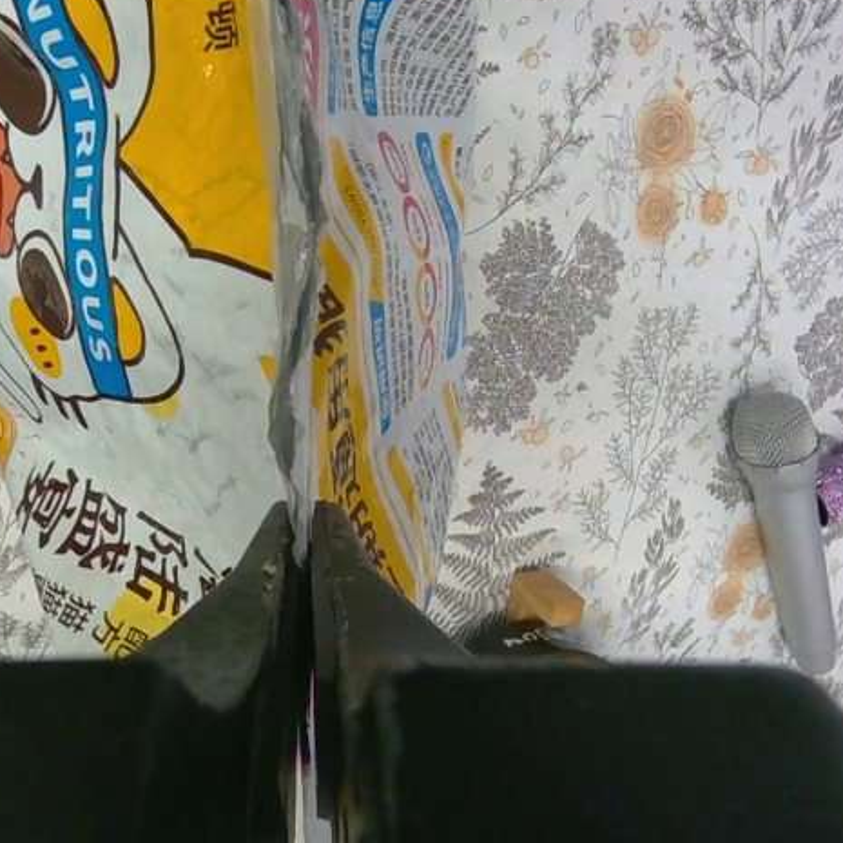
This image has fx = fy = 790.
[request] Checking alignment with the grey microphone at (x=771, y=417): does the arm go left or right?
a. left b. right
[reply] b
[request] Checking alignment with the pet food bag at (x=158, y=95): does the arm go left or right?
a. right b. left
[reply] b
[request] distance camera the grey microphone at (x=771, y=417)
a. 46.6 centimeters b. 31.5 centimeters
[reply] a
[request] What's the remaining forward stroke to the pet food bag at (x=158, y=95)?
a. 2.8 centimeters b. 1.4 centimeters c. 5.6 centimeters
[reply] c
